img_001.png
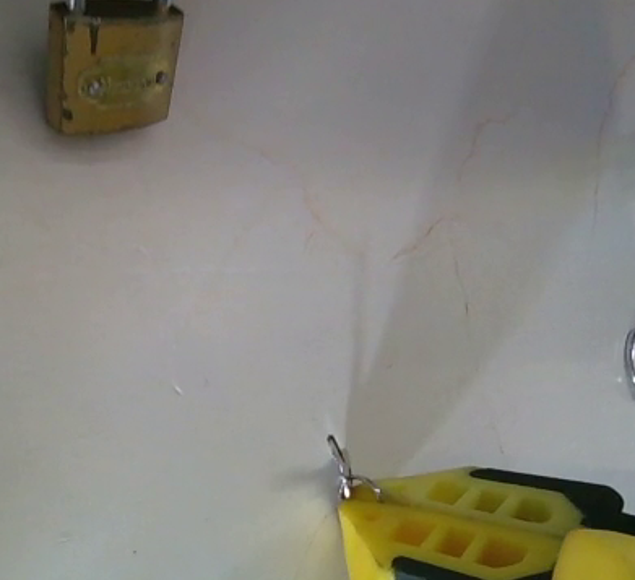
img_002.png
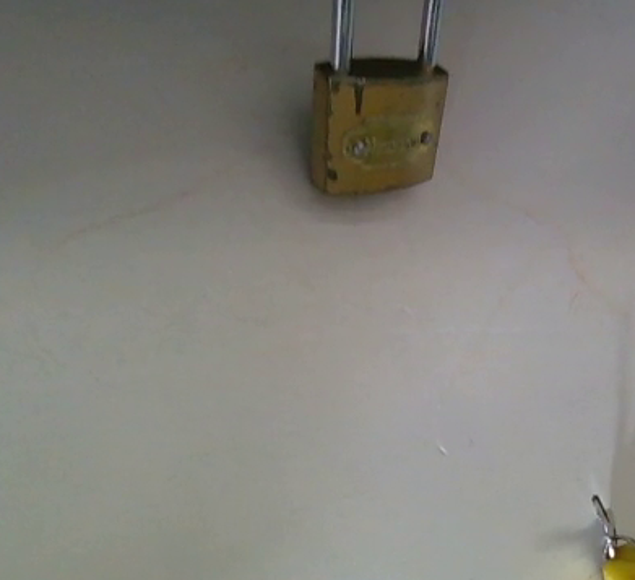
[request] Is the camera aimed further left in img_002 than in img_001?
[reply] Yes.
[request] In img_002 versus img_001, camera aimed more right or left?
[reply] Left.
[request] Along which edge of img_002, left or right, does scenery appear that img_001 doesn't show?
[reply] Left.
